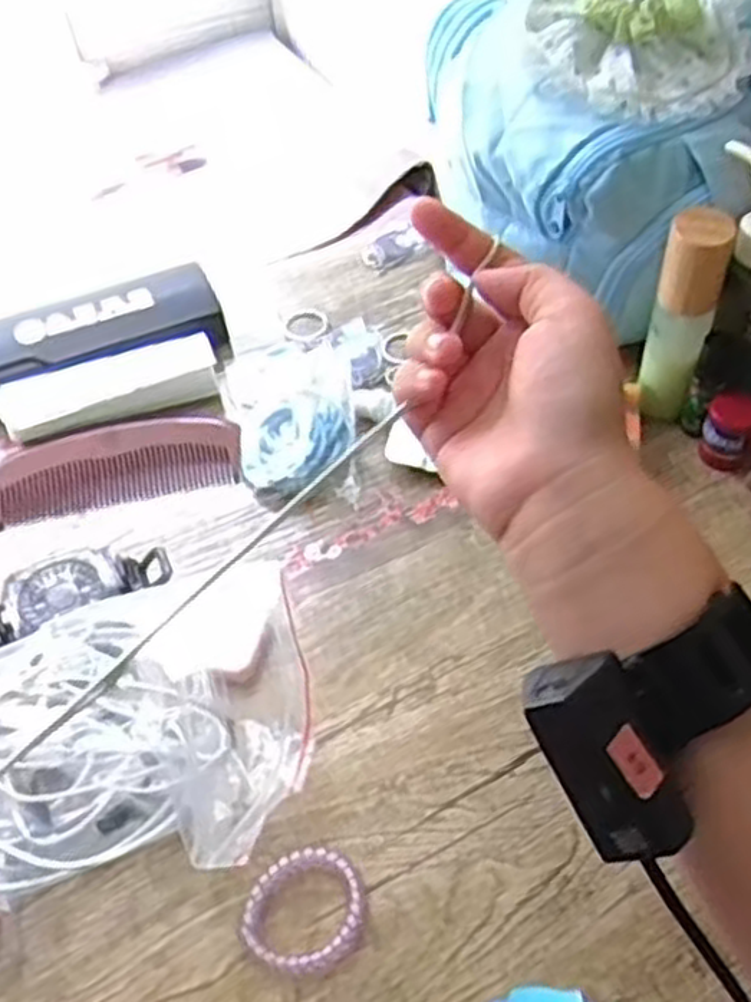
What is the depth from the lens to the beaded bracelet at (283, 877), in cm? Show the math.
Edge pixels: (306, 846), (306, 976)
Actual size across the line of sight ≈ 5.6 cm
Size in pixels = 976 - 846 = 130 px
Focal length ≈ 960 px
Depth = focal length × actual size / size in pixels = 960 × 5.6 / 130 = 41.4 cm
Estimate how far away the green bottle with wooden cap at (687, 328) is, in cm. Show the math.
Edge pixels: (711, 207), (650, 418)
Actual size across the line of sight ≈ 12.4 cm
Size in pixels = √((711 - 650)² + (418 - 207)²) = 220 px
Depth = focal length × actual size / size in pixels = 960 × 12.4 / 220 = 54.1 cm
